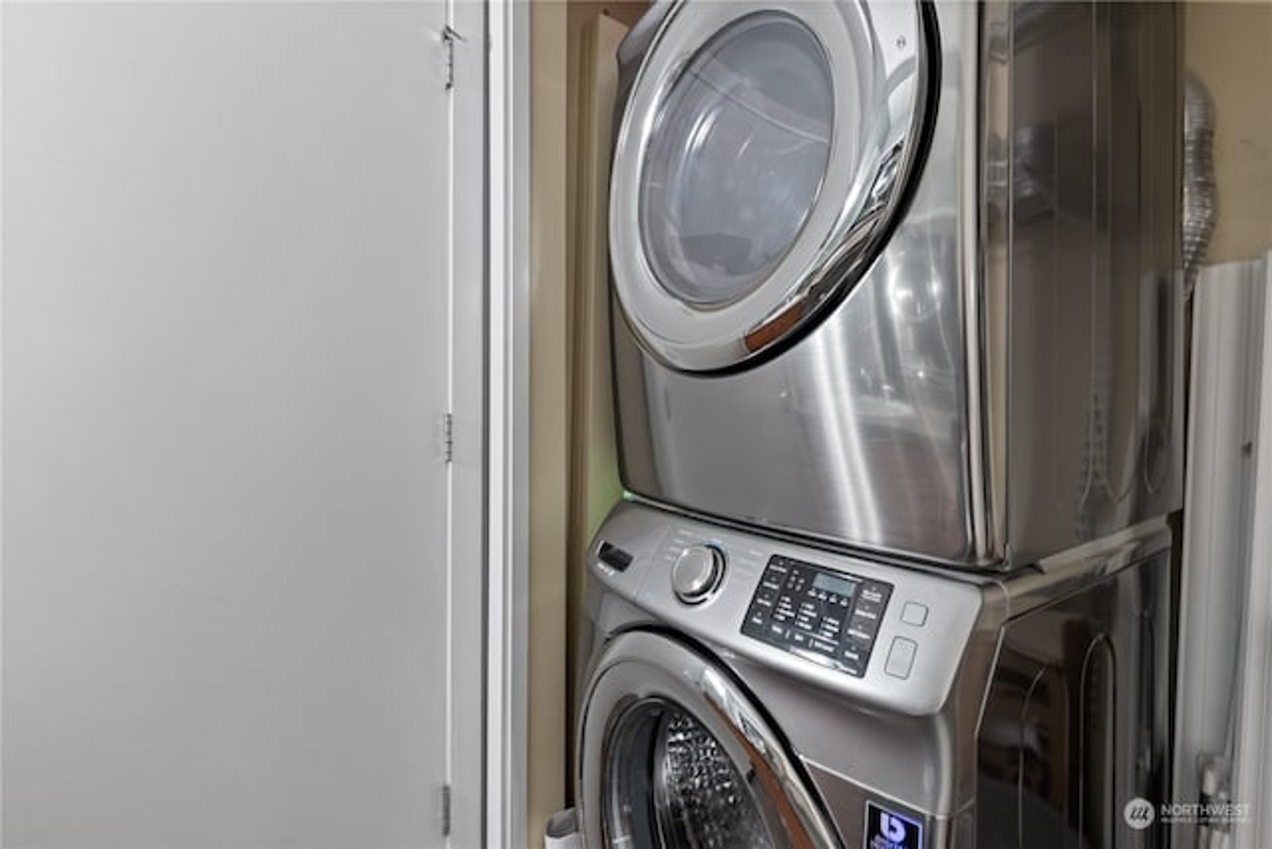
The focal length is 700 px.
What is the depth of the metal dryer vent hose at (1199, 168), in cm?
117.8
